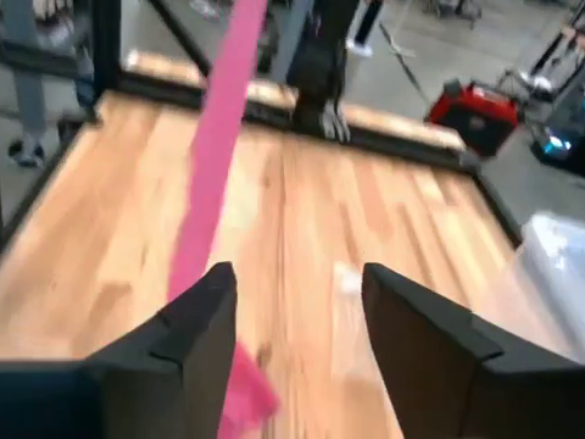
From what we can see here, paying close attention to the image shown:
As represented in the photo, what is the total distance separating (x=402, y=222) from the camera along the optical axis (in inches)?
25.78

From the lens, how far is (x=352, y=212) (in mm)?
634

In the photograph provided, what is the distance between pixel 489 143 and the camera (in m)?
2.77

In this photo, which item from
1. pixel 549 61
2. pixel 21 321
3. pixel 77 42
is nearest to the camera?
pixel 21 321

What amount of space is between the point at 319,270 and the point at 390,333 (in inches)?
17.21

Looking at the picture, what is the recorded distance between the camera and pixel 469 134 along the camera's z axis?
8.944 ft

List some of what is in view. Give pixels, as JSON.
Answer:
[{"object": "pink strip", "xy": [216, 183]}]

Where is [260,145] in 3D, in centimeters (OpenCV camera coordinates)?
(-5.8, -12.9, 68.8)

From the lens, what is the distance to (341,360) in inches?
17.18

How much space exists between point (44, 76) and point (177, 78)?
227 millimetres

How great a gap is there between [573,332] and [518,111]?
106.30 inches

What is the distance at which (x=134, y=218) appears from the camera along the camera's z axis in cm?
48.6

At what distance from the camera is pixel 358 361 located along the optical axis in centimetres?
44.3

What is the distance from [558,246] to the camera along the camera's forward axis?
452mm

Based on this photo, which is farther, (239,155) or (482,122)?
(482,122)

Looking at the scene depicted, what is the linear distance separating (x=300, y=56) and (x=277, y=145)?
0.15 meters

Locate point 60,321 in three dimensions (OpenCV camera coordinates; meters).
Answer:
(-0.226, 0.099, 0.367)

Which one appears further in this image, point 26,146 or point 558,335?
point 26,146
